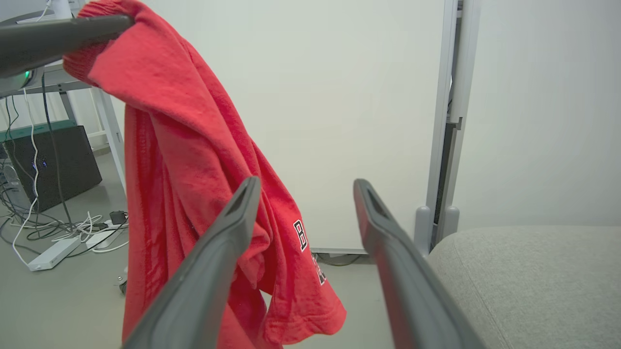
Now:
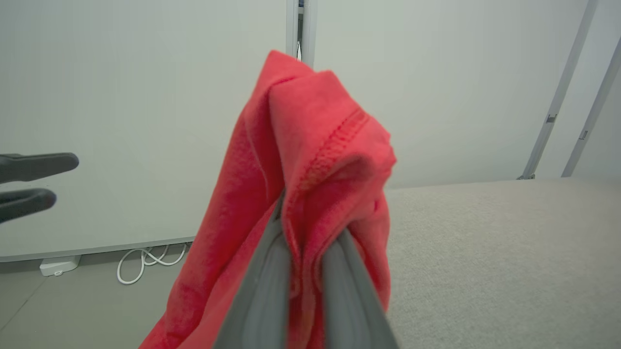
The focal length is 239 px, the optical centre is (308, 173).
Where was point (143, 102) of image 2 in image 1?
[300, 122]
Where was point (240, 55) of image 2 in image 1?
[392, 72]
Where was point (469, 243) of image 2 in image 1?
out of view
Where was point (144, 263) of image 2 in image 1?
hidden
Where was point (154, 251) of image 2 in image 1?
hidden
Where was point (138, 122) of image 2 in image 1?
[294, 141]
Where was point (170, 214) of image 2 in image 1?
[309, 224]
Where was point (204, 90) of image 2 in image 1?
[354, 110]
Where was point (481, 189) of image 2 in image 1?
out of view
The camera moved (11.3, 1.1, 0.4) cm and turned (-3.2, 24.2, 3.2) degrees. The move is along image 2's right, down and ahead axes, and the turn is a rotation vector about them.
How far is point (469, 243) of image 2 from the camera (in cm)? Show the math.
Same point in image 1: out of view, so can't triangulate
Depth by eye ≈ 34.6 cm
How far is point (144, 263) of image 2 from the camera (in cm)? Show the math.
Same point in image 1: hidden, so can't triangulate
Depth by eye ≈ 76.6 cm
